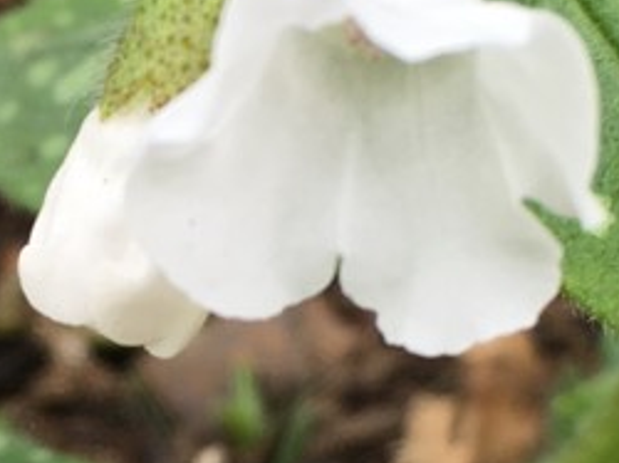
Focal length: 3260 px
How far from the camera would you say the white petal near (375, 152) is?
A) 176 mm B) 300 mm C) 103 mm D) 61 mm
C) 103 mm
